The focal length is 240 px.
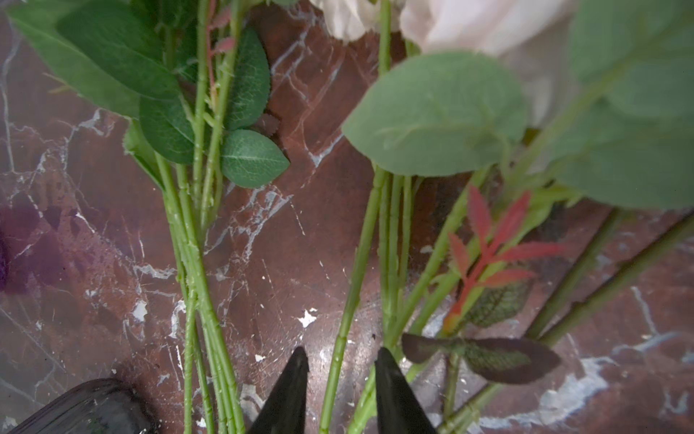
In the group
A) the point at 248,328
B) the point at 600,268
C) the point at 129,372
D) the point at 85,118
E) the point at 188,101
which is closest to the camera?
the point at 600,268

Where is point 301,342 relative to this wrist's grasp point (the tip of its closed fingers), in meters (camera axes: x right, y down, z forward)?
(-0.022, 0.024, 0.062)

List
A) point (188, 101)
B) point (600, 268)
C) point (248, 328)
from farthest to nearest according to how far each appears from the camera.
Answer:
point (248, 328)
point (188, 101)
point (600, 268)

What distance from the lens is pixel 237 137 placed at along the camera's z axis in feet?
0.464

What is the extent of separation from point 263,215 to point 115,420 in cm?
21.4

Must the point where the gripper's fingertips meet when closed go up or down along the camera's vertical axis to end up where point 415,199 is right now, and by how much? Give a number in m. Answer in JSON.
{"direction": "up", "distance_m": 0.060}

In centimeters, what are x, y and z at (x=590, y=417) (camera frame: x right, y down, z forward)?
(11.5, 8.4, 11.0)

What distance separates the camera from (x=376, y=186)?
12.0 centimetres

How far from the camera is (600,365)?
0.106 metres

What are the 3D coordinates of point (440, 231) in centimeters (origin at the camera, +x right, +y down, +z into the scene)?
(5.1, 0.6, 12.1)

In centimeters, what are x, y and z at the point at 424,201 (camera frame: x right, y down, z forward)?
(4.4, -0.8, 12.2)

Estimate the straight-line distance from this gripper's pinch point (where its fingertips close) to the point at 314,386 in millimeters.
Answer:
81

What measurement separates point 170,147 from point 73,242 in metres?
0.198

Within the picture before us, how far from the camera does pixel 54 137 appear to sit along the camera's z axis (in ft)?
0.711

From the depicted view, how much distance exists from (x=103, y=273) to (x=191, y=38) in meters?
0.213

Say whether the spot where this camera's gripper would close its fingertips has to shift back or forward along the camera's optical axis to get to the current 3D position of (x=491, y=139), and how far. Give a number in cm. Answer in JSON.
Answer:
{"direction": "back", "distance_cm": 3.5}

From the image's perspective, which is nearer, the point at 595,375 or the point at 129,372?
the point at 595,375

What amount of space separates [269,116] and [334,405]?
17.1 cm

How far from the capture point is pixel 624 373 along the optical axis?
104 mm

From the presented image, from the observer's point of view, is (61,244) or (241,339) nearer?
(241,339)

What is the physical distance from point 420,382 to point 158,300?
7.93 inches

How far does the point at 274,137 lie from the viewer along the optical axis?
0.478ft

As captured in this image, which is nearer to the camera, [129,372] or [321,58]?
[321,58]

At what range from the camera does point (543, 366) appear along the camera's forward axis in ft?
0.267

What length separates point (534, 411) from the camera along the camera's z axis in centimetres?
11.7

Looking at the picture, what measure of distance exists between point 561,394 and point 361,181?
0.435ft

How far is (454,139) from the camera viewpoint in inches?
2.44
